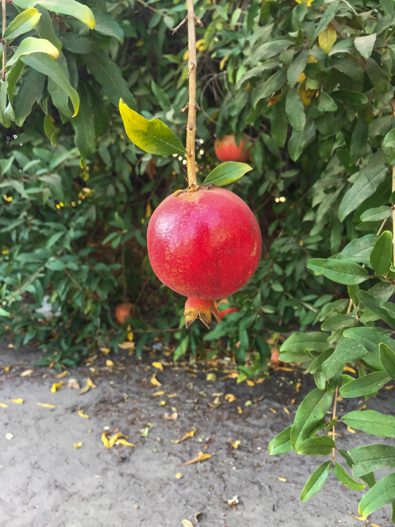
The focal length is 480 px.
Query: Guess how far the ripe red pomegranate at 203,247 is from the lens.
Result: 0.312 meters.
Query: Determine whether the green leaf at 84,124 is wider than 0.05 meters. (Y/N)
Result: N.
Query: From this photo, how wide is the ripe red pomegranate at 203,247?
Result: 0.089 meters.
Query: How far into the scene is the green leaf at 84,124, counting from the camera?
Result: 0.452 meters.
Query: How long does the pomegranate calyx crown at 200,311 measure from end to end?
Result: 0.026 meters.
